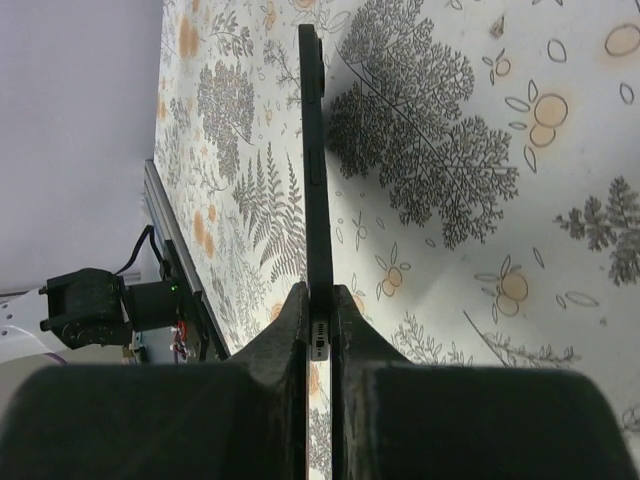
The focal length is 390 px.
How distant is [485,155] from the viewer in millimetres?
145

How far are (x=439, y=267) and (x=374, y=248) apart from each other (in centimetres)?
4.2

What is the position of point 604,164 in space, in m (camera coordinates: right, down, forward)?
(0.082, -0.023, 0.113)

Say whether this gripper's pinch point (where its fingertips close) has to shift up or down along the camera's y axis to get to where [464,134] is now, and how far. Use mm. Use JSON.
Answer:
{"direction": "up", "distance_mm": 62}

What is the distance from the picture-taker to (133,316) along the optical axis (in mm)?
476

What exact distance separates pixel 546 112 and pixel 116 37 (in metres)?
0.636

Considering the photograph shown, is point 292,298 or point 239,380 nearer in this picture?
point 239,380

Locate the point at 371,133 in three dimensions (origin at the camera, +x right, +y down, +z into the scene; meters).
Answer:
(0.024, -0.055, 0.196)

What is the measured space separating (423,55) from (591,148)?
81 millimetres

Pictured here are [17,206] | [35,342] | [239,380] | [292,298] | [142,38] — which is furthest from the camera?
[17,206]

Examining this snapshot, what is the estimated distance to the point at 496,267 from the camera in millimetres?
144

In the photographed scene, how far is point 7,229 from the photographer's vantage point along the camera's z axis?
67.0 centimetres

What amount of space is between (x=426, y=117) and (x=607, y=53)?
2.65 inches

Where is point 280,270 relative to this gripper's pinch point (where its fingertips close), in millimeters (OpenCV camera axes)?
(-31, 0, 143)

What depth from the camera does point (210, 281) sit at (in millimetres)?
440

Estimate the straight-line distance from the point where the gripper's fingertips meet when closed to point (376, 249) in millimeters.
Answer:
61

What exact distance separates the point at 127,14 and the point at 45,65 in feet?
0.448

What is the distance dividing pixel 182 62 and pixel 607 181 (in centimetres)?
47.3

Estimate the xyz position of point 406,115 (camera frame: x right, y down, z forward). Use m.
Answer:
(0.037, -0.058, 0.175)

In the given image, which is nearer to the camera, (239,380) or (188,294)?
(239,380)

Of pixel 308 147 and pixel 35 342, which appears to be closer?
pixel 308 147

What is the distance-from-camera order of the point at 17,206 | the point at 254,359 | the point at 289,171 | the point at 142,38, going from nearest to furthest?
the point at 254,359, the point at 289,171, the point at 142,38, the point at 17,206

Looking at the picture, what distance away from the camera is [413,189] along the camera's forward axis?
0.176 m

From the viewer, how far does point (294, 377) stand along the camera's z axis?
0.280ft

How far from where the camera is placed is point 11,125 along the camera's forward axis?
576mm

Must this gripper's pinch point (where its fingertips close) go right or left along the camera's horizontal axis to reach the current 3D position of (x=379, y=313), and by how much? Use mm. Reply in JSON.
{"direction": "right", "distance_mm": 30}

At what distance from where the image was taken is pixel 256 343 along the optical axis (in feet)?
0.295
